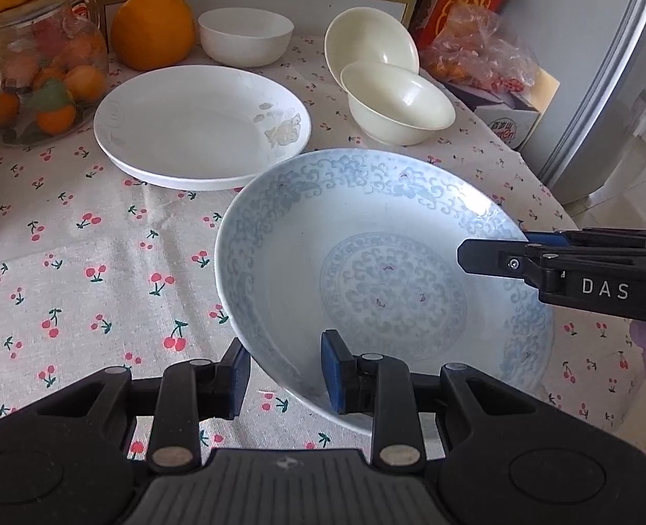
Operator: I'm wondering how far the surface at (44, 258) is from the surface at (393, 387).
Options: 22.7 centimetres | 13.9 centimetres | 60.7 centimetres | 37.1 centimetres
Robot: 22.7 centimetres
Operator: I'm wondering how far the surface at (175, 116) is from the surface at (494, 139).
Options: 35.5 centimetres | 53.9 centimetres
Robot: 35.5 centimetres
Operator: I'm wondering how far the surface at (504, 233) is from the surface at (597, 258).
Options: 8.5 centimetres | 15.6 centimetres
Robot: 8.5 centimetres
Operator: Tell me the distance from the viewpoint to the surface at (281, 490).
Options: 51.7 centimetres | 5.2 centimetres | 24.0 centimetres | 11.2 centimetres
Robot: 5.2 centimetres
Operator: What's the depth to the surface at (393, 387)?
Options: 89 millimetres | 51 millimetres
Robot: 89 millimetres
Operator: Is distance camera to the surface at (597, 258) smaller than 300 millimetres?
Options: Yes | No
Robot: Yes
